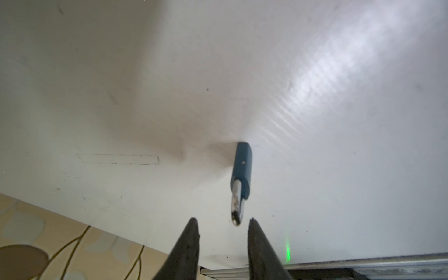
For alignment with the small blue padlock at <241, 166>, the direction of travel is right.
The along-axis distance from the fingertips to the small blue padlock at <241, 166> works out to 0.010 metres.
